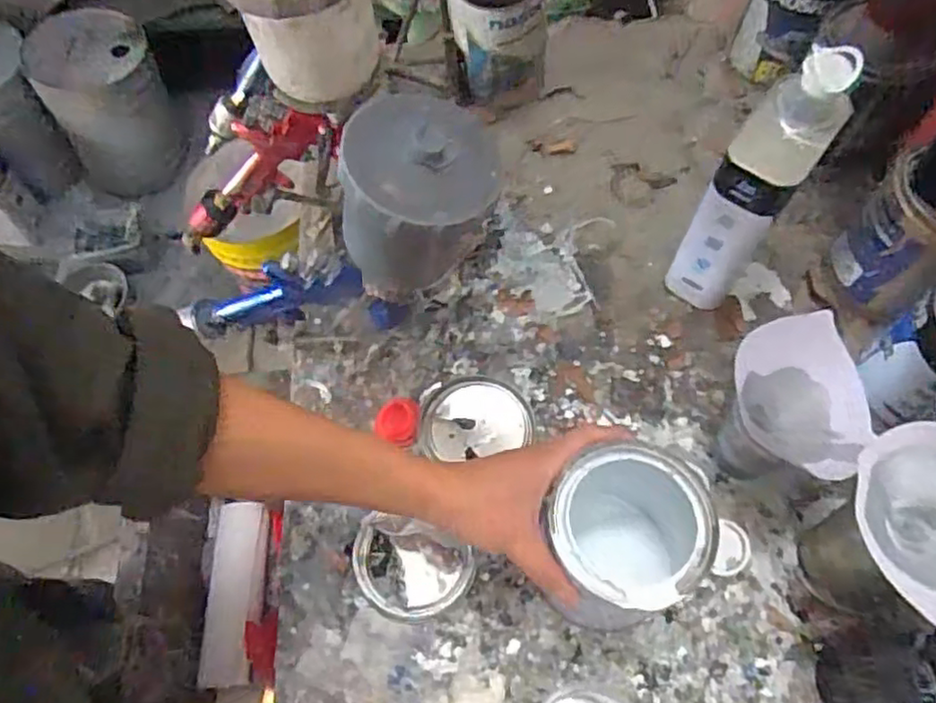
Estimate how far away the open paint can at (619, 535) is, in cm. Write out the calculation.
Opposite edges: (631, 439), (631, 625)
Real size ≈ 13.5 cm
Size in the image = 625 - 439 = 186 px
Focal length ≈ 680 px
Depth = focal length · real size / size in the image = 680 · 13.5 / 186 = 49.4 cm
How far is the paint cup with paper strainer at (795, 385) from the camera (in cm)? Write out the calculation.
Opposite edges: (821, 310), (821, 480)
Real size ≈ 13.8 cm
Size in the image = 480 - 310 = 170 px
Depth = focal length · real size / size in the image = 680 · 13.8 / 170 = 55.2 cm
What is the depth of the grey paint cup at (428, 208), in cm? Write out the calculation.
Opposite edges: (407, 93), (407, 296)
Real size ≈ 13.9 cm
Size in the image = 296 - 93 = 203 px
Depth = focal length · real size / size in the image = 680 · 13.9 / 203 = 46.6 cm
